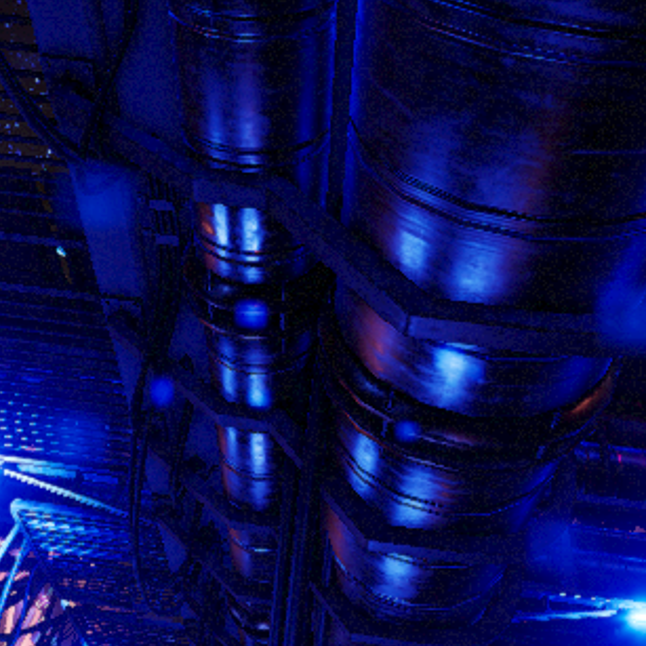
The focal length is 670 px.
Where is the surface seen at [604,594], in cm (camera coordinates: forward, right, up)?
(1196, 524, -507)

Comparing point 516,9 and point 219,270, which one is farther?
point 219,270

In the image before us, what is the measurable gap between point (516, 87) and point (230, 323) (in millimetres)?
2634

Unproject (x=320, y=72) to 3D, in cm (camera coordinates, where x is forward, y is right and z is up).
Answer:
(366, -1, 129)

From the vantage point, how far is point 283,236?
4152mm

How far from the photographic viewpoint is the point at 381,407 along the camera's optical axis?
3760 millimetres

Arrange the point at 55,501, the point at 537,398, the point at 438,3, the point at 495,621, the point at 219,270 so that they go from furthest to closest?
the point at 55,501 > the point at 495,621 > the point at 219,270 > the point at 537,398 > the point at 438,3

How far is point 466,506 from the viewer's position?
4196mm

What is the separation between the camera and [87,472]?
8850 mm

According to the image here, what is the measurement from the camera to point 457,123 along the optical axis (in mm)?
2661

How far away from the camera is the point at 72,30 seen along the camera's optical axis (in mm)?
4386

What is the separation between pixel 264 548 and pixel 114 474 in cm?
257

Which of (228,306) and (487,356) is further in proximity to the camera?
(228,306)

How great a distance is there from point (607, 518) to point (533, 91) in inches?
571

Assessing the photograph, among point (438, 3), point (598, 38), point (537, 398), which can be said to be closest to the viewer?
point (598, 38)

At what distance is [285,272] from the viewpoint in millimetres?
4338

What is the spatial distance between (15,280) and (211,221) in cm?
307

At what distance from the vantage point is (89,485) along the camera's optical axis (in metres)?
13.7

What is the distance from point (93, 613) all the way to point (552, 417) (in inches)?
407

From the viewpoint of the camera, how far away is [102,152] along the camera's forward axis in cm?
405

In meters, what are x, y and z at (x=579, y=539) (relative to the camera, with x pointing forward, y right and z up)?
(13.96, 5.52, -4.70)

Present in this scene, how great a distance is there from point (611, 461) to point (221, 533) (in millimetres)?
9803
